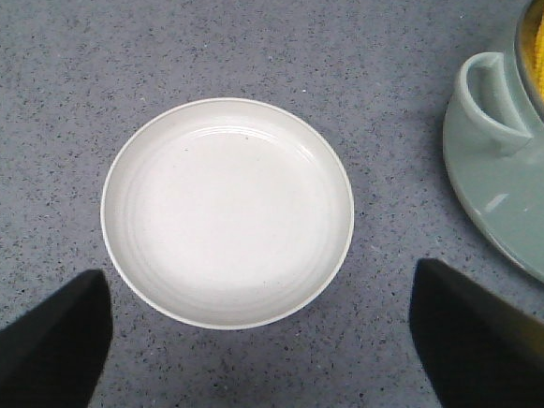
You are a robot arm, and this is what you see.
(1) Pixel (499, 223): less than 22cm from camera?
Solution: Nope
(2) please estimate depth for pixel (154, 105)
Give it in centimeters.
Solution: 42.2
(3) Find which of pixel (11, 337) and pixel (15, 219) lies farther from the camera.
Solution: pixel (15, 219)
